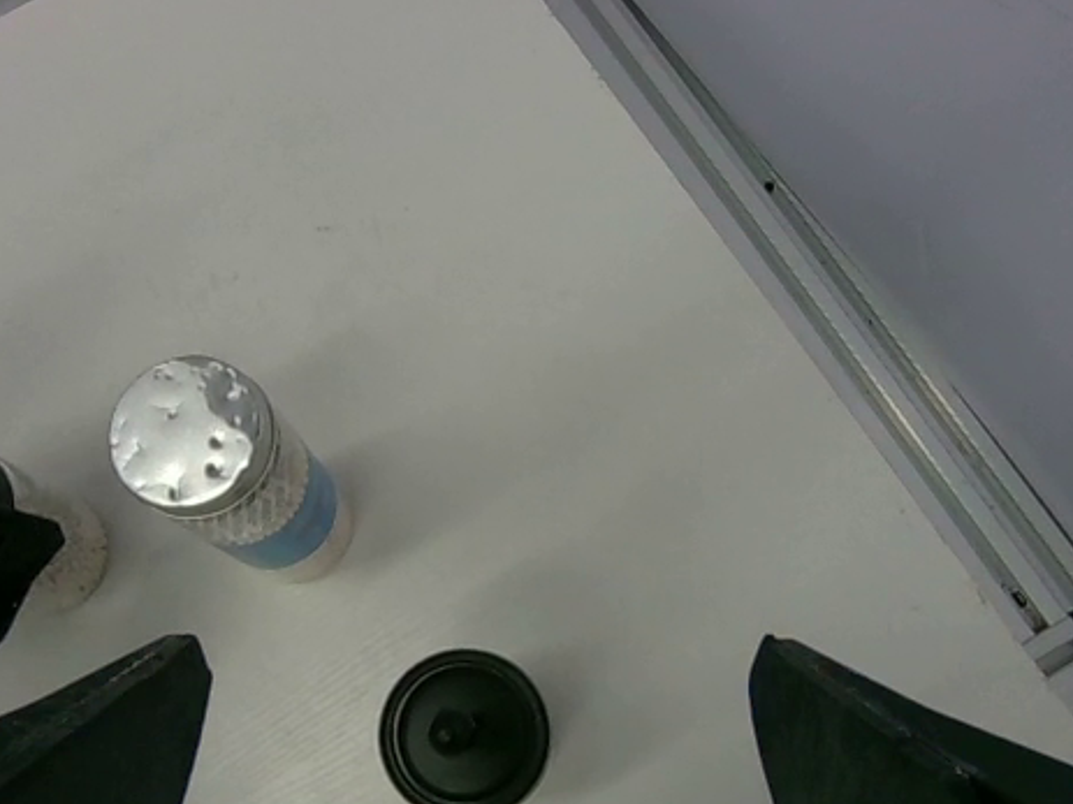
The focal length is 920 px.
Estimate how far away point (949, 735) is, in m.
0.097
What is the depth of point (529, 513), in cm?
45.2
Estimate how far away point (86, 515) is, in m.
0.458
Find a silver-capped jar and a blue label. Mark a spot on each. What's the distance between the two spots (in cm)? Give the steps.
Silver-capped jar: at (205, 450), depth ≈ 31.5 cm
Blue label: at (311, 522), depth ≈ 39.0 cm
Gap across the image ≈ 3.4 cm
Depth gap = 39.0 - 31.5 = 7.5 cm
Total distance = sqrt(gap across the image^2 + depth gap^2) = sqrt(3.4^2 + 7.5^2) = 8.2 cm
